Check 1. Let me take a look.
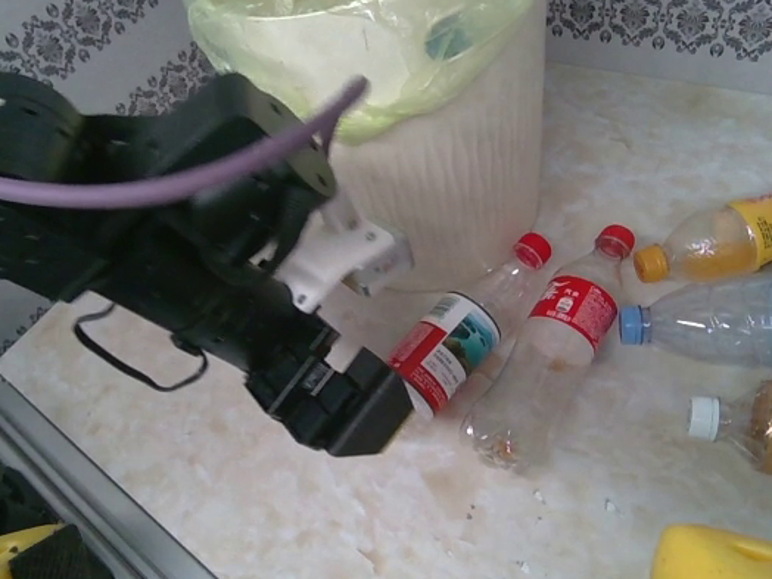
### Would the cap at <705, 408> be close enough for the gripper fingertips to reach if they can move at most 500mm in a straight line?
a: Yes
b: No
a

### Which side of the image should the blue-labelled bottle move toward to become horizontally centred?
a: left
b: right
a

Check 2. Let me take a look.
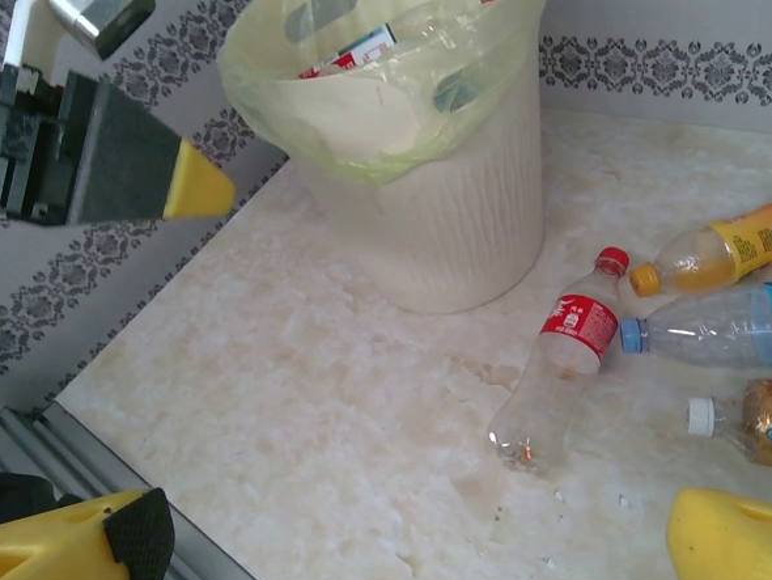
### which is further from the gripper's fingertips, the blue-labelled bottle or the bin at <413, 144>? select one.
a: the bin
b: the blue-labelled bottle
b

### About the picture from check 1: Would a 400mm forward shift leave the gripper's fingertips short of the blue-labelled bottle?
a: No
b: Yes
a

